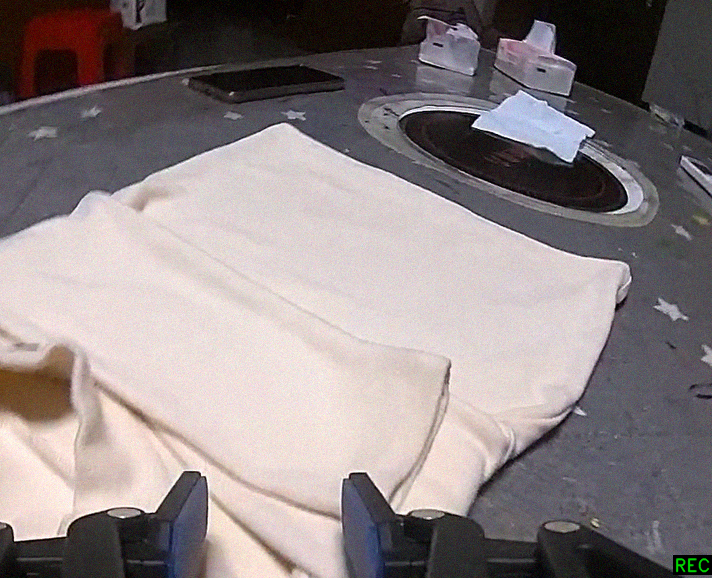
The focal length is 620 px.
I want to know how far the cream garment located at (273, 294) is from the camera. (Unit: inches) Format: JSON {"estimate_in": 10.9}
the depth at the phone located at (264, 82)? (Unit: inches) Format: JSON {"estimate_in": 24.0}
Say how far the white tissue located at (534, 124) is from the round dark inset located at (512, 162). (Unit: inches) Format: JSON {"estimate_in": 5.7}
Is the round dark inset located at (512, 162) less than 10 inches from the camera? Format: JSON {"estimate": false}
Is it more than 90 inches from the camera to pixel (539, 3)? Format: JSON {"estimate": true}
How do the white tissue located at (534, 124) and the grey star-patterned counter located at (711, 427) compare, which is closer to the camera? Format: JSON {"estimate": "grey star-patterned counter"}
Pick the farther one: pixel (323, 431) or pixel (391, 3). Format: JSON {"estimate": "pixel (391, 3)"}
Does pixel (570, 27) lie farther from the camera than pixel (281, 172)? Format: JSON {"estimate": true}
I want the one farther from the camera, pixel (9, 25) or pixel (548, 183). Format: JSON {"estimate": "pixel (9, 25)"}
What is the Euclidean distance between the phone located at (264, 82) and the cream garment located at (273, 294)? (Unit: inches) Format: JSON {"estimate_in": 15.8}
